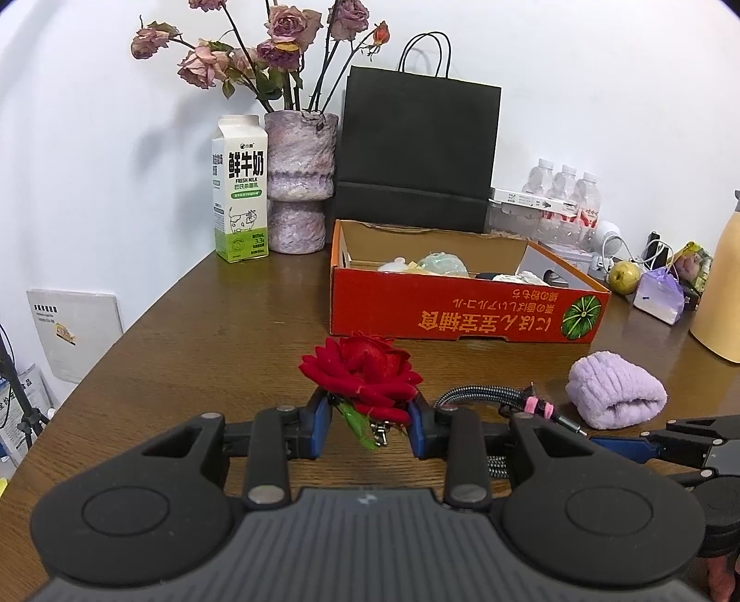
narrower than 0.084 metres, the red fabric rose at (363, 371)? Yes
